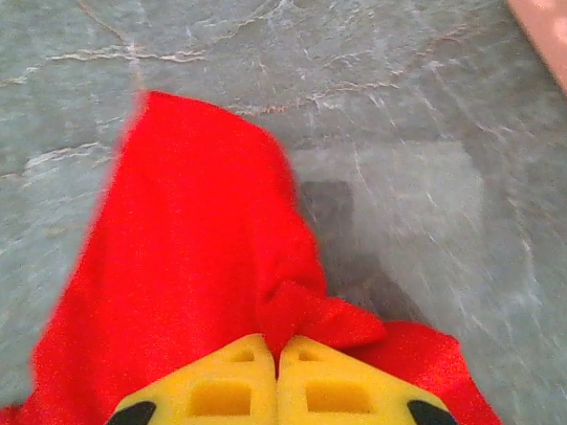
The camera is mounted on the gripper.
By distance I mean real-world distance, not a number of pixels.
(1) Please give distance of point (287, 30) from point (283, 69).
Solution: 1.6 centimetres
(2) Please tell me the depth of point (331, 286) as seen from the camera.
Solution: 16.2 centimetres
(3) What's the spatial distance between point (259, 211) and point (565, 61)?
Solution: 12.0 centimetres
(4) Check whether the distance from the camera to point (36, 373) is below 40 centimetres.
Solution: yes
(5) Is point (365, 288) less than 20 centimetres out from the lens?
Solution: yes
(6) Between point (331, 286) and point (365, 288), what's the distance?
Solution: 1.3 centimetres
